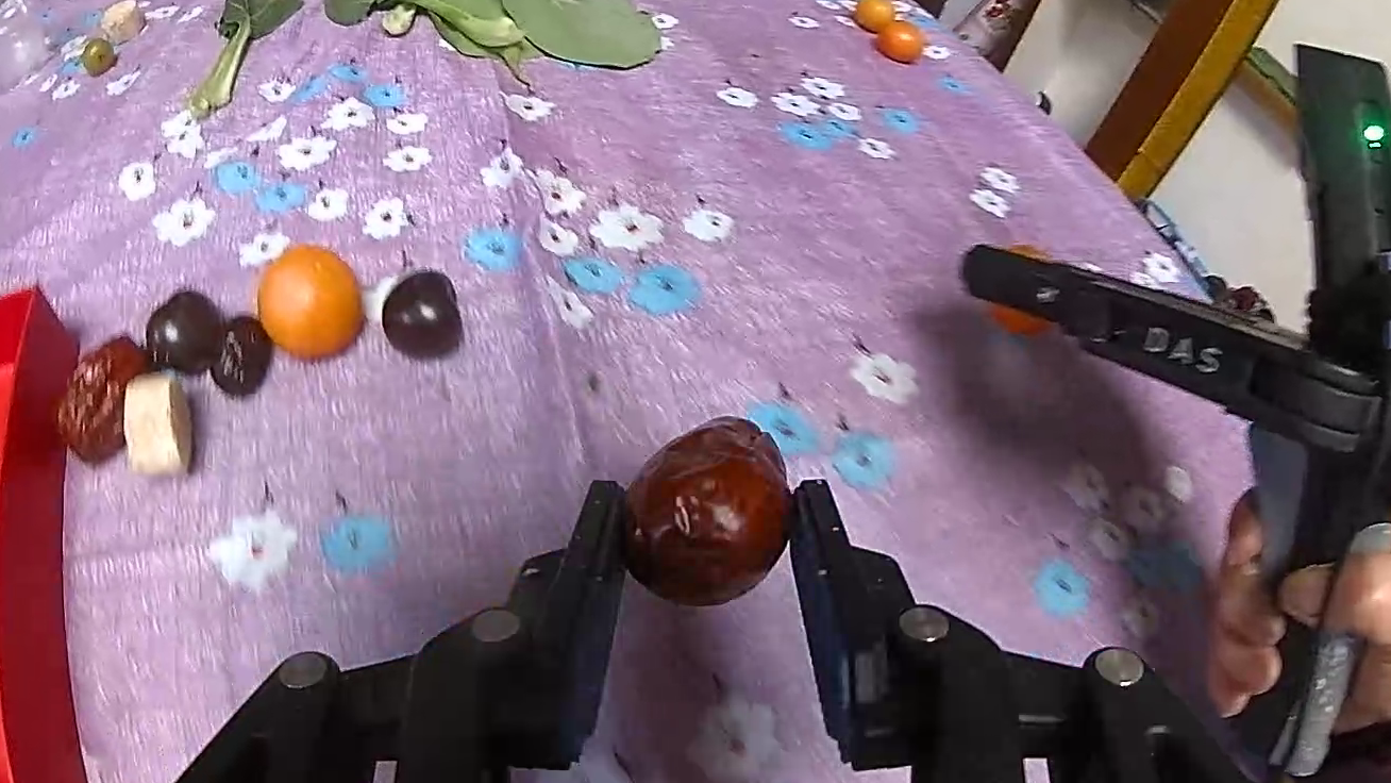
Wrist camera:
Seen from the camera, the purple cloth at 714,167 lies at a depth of 29.4 centimeters.
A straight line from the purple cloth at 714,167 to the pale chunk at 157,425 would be 24.5 centimeters long.
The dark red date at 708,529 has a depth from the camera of 10.5 centimeters.
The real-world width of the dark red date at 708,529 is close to 2.9 centimeters.
